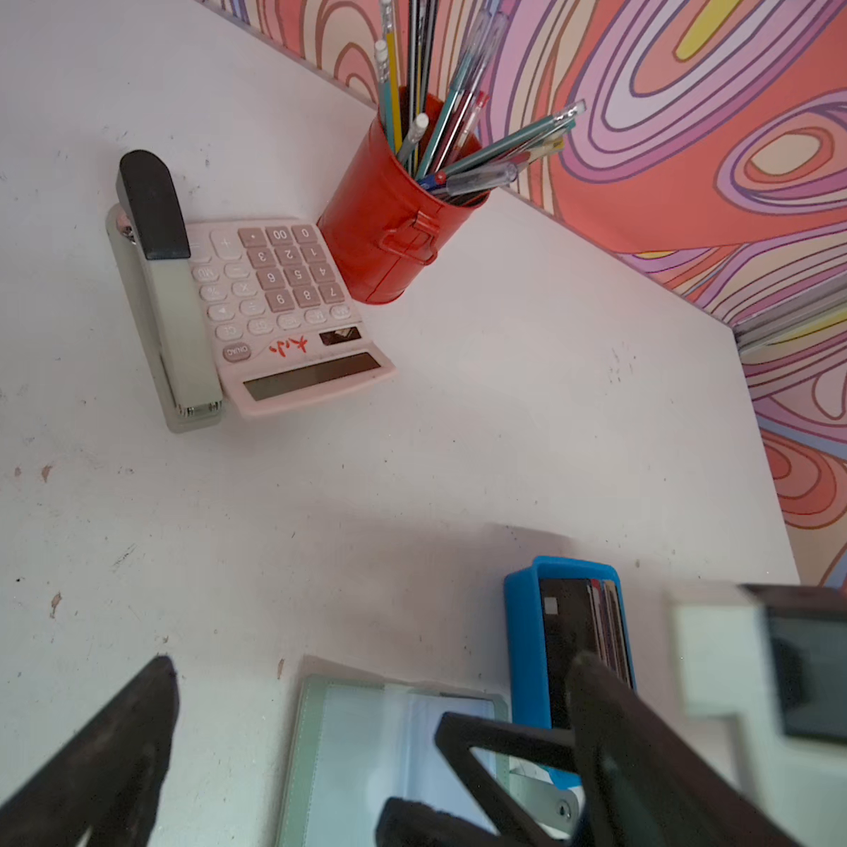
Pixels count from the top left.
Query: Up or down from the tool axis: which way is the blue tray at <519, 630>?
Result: Go down.
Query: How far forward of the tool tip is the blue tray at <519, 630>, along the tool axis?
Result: The blue tray at <519, 630> is 17.9 cm ahead.
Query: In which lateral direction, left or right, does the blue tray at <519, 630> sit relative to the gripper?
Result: Right, that's it.
